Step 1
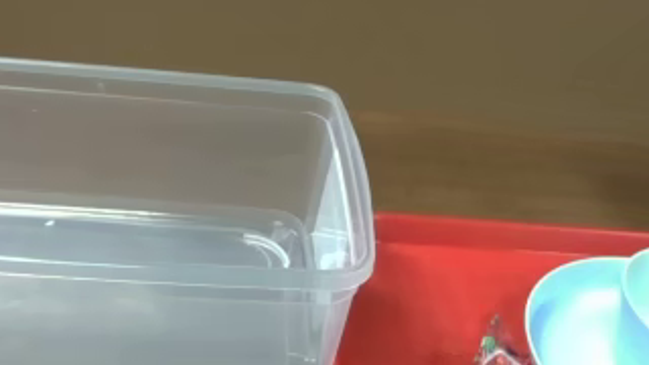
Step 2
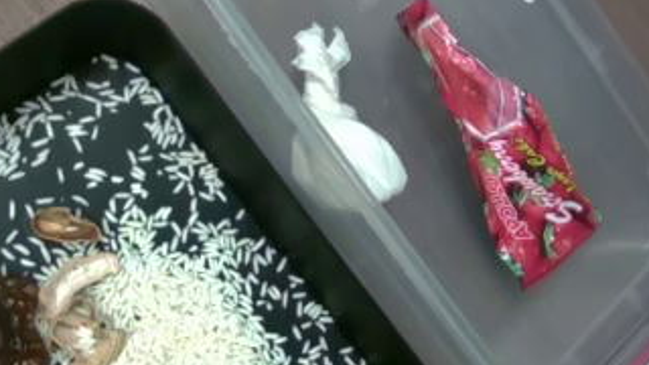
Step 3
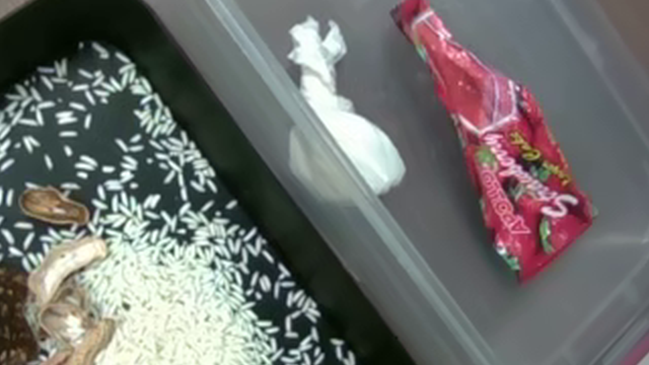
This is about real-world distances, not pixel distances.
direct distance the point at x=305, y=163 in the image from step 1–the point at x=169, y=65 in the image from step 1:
0.246 m
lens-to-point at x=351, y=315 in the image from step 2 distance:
0.272 m
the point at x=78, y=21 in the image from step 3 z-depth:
0.242 m
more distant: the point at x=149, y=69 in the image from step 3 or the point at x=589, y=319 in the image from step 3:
the point at x=589, y=319 in the image from step 3
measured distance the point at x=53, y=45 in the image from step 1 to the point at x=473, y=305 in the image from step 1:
0.424 m
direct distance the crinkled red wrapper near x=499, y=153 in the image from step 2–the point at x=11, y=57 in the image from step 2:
0.199 m
